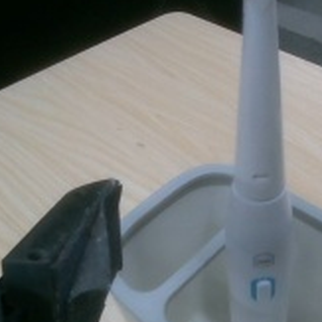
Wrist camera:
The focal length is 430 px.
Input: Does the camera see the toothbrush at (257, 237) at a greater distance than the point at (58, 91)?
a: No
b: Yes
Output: a
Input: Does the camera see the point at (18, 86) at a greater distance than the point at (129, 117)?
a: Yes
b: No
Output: a
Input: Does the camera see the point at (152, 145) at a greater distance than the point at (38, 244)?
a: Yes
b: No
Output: a
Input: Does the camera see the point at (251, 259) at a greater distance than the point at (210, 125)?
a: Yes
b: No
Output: b
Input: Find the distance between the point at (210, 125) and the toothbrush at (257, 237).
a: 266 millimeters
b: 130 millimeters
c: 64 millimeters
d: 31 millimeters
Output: a
